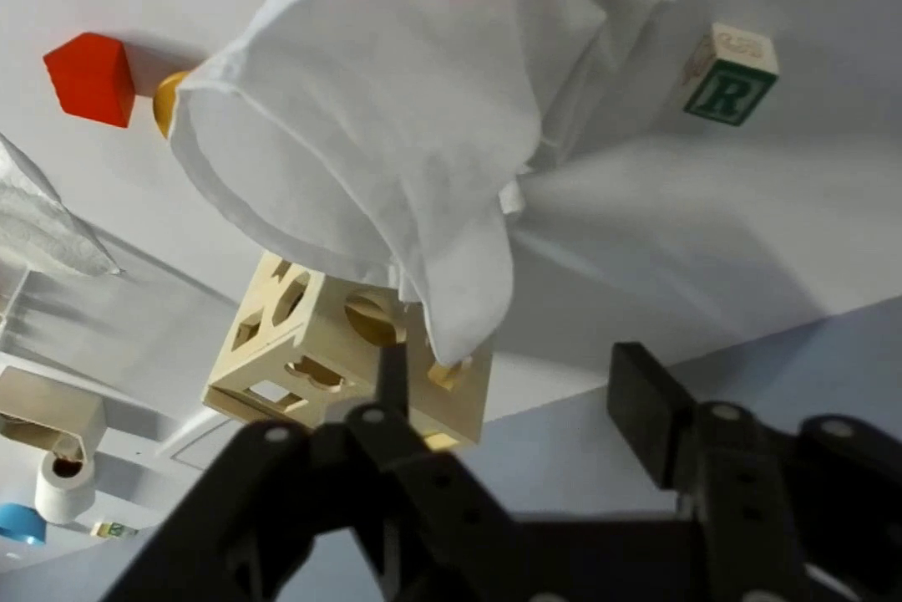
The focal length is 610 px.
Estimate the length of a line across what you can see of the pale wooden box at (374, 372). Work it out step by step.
Actual size ≈ 18.9 cm
Edge pixels: (229, 329), (484, 406)
Size in the image = sqrt((484 - 229)^2 + (406 - 329)^2) = 266 px
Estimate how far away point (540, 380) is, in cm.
58.7
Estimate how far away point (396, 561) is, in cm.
10.5
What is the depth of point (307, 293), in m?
0.361
